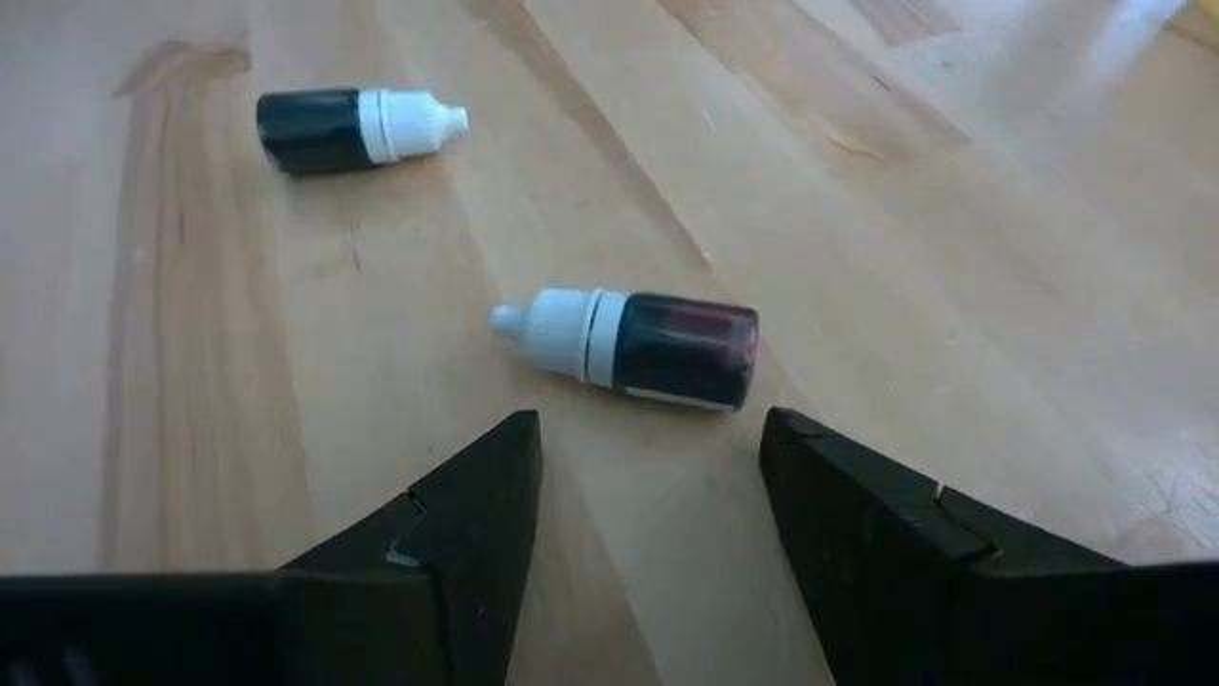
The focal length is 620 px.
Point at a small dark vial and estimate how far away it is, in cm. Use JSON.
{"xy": [688, 340], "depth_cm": 10.2}
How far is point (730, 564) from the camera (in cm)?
10.0
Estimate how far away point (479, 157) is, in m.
0.152
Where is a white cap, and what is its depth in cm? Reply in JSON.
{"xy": [560, 326], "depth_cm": 10.7}
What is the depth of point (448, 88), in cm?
16.6
